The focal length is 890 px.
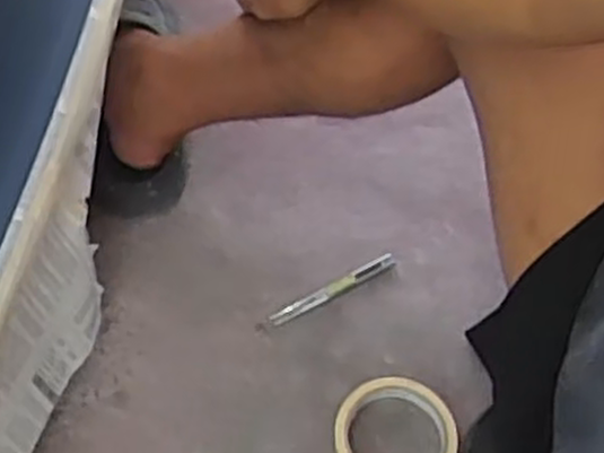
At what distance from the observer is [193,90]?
0.776 metres

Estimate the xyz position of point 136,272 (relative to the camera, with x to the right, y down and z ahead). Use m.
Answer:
(-0.153, 0.043, 0.819)

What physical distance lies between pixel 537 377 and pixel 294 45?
33.0 centimetres

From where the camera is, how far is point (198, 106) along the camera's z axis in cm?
78.6

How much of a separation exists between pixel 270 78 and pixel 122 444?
329mm

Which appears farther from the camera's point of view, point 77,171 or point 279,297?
point 279,297

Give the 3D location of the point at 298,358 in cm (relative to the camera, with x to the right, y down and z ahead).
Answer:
(-0.3, 11.3, 76.3)

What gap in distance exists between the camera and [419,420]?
735 millimetres

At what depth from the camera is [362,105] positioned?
721 millimetres

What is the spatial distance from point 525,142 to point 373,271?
24.4 cm

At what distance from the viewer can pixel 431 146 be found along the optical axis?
0.901 metres

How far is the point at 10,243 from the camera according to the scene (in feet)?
1.946

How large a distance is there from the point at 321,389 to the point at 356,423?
0.040m

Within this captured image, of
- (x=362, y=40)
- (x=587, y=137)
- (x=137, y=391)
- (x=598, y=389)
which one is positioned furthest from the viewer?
(x=137, y=391)

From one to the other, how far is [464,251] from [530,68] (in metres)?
0.258

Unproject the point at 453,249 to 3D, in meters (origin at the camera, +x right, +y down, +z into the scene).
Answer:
(0.139, 0.021, 0.827)

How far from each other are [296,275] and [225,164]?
0.143 meters

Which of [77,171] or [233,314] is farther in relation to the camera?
[233,314]

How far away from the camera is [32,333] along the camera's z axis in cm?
65.8

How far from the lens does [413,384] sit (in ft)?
2.437

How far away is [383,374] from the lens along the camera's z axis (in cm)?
75.6

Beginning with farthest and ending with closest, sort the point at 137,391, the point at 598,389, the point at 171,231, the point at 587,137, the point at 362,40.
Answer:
1. the point at 171,231
2. the point at 137,391
3. the point at 362,40
4. the point at 587,137
5. the point at 598,389
